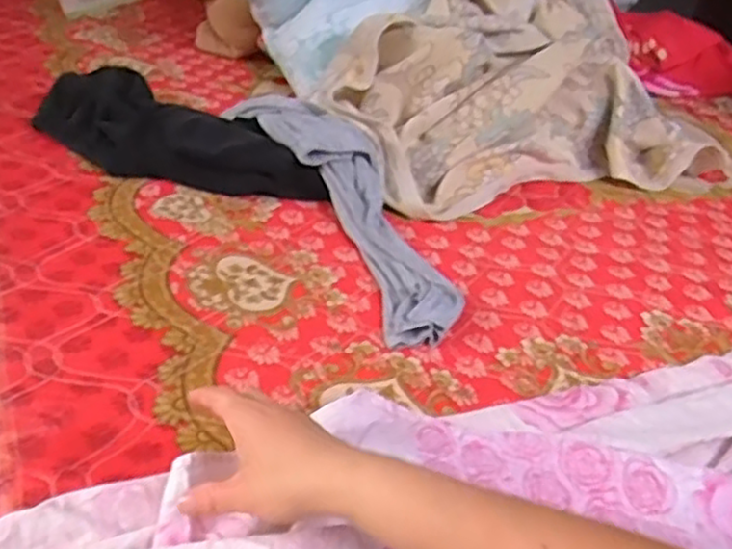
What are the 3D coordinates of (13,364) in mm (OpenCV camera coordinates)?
(-329, 84, 646)

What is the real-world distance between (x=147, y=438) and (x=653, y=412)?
476 millimetres

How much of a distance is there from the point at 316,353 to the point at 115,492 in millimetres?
260

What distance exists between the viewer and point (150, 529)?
19.45 inches

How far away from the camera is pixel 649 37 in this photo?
1.994 metres

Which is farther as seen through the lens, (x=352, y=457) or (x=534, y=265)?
(x=534, y=265)

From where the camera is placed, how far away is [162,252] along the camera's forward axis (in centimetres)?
84.7

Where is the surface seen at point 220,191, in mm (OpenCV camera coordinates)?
(-207, -118, 994)

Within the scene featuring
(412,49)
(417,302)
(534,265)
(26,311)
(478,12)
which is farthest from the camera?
(478,12)

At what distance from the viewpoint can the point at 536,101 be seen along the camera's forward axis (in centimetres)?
122.9

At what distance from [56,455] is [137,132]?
1.874 ft

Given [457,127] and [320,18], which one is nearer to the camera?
[457,127]

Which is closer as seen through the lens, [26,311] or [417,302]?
[26,311]

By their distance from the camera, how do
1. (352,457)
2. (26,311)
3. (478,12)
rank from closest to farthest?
(352,457)
(26,311)
(478,12)

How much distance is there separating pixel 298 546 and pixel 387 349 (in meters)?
0.326

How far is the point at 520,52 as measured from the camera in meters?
1.272

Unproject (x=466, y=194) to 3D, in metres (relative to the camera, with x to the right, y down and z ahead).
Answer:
(0.157, -0.126, 1.117)

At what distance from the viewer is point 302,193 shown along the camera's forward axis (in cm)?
101.3

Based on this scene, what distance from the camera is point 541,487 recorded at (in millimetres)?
592

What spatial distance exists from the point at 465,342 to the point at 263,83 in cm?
84.4

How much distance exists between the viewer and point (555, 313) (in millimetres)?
880

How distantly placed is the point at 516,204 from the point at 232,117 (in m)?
0.473

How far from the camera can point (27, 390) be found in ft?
2.051
